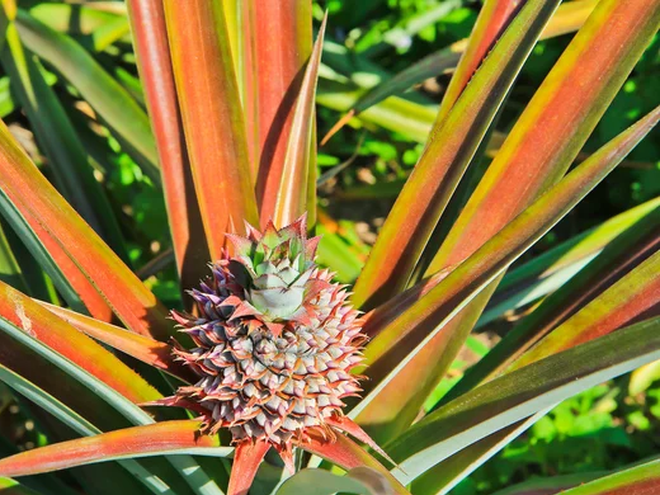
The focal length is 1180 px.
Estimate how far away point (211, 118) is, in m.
0.677
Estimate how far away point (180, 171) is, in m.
0.707
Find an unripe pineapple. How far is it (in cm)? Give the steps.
Position in the image: (270, 340)
Edges: (270, 224), (286, 460)
Span in pixels = sqrt((286 - 270)**2 + (460 - 224)**2) = 237 px
Actual span ~ 12.1 cm
Depth = focal length * actual span / span in pixels = 1180 * 12.1 / 237 = 60.2 cm
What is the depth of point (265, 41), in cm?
74.0
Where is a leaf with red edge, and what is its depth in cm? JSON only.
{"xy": [100, 449], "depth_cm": 56.7}
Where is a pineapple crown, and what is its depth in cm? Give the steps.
Position in the image: (276, 269)
Edges: (268, 222), (286, 320)
Span in pixels = sqrt((286 - 268)**2 + (320 - 222)**2) = 100 px
Actual span ~ 4.9 cm
Depth = focal length * actual span / span in pixels = 1180 * 4.9 / 100 = 57.8 cm
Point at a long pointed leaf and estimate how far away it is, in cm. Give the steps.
Position in the image: (477, 278)
Edges: (356, 410), (658, 108)
Span in pixels = sqrt((658 - 356)**2 + (410 - 108)**2) = 427 px
Actual span ~ 22.0 cm
Depth = focal length * actual span / span in pixels = 1180 * 22.0 / 427 = 60.8 cm
